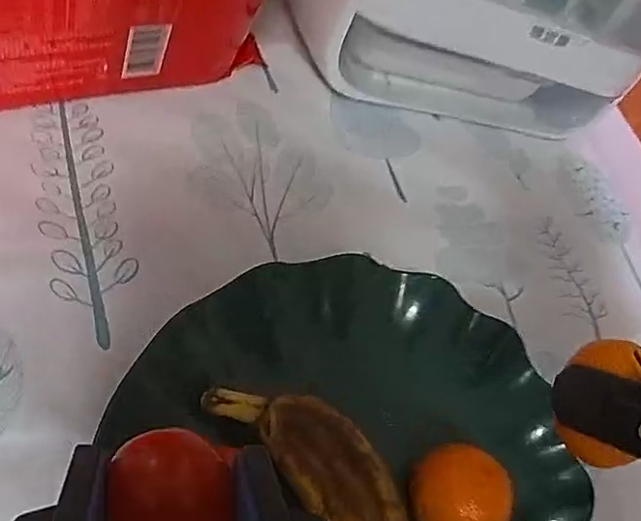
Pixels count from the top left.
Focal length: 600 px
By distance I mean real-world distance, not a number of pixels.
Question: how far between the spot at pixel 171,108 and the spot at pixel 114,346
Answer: 0.150 metres.

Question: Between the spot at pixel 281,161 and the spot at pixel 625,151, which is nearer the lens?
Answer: The spot at pixel 281,161.

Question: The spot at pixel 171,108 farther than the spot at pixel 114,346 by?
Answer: 0.083 metres.

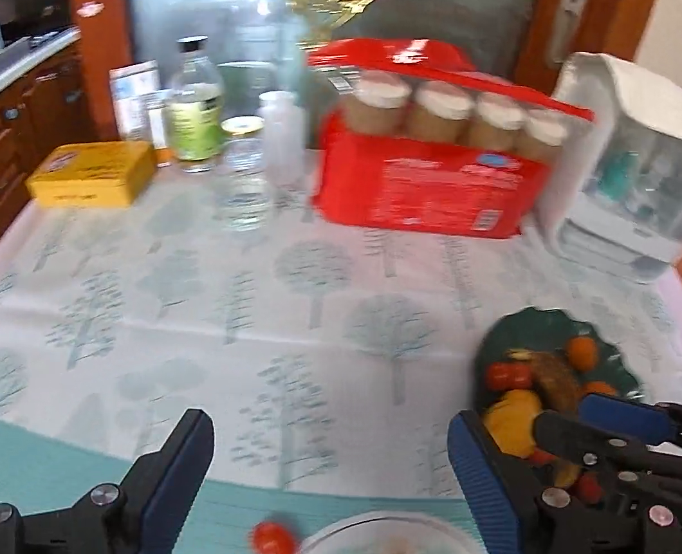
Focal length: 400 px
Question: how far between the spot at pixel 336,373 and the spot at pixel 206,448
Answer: 0.262 metres.

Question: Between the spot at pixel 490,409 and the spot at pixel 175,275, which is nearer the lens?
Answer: The spot at pixel 490,409.

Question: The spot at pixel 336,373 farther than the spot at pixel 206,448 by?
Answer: 0.256 metres.

